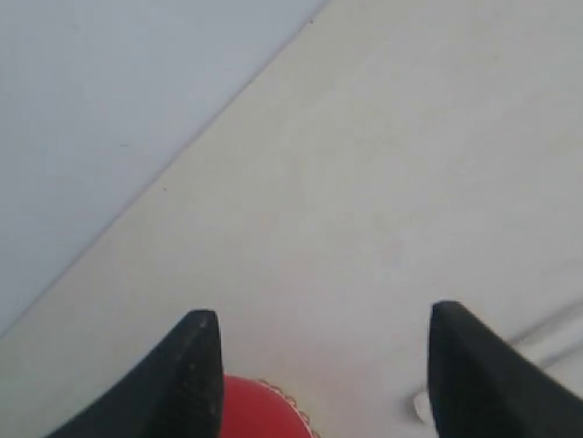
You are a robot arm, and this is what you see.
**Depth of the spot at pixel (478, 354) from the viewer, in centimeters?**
9.3 centimeters

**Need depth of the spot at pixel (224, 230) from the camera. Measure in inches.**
16.5 inches

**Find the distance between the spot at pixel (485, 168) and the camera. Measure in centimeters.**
28.5 centimeters

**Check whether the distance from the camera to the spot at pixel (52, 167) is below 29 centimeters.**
No

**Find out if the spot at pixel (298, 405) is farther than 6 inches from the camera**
Yes

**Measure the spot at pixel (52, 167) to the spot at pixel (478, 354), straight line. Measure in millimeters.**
406 millimeters

